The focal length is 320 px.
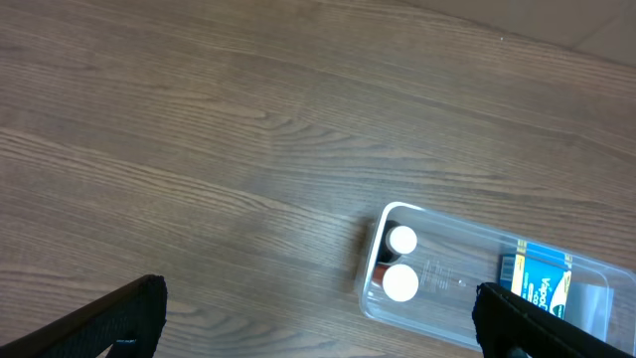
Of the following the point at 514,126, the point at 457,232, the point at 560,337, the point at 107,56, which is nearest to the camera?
the point at 560,337

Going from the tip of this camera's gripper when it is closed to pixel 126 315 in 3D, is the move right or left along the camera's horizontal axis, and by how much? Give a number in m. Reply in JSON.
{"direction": "left", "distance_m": 0.045}

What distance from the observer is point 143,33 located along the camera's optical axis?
1.596 ft

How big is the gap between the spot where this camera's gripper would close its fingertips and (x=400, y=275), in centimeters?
23.7

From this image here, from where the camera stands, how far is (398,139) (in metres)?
0.49

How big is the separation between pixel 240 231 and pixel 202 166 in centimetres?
10.7

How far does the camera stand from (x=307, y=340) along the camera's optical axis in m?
0.42

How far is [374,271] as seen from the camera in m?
0.36

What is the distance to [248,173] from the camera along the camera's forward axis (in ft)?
1.50

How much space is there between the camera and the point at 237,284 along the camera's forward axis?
0.43m

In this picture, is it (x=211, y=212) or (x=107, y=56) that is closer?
(x=211, y=212)

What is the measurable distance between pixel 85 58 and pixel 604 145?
821 millimetres

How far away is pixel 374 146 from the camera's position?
1.588 feet

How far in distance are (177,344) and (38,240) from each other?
227 mm

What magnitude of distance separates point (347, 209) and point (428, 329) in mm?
196

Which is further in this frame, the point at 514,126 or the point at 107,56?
the point at 514,126

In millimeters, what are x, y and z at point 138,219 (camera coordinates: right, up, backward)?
(-243, -53, -431)

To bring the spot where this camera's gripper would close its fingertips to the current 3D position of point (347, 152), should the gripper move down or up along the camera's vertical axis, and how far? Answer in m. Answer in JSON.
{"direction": "up", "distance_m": 0.074}

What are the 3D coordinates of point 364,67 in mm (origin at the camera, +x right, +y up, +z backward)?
(71, 178, -509)

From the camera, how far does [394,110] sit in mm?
499

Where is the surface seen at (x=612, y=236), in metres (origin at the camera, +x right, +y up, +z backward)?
(0.451, -0.087, -0.491)

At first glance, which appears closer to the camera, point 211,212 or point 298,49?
point 211,212

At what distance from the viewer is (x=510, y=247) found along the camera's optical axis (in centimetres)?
40.9

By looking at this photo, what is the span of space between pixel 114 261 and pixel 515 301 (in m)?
0.47

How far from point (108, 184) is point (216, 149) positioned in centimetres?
15.0

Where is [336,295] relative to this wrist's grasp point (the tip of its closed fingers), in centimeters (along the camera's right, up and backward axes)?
(2.4, -12.3, -34.0)

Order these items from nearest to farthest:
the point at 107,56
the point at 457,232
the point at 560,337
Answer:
the point at 560,337 → the point at 457,232 → the point at 107,56
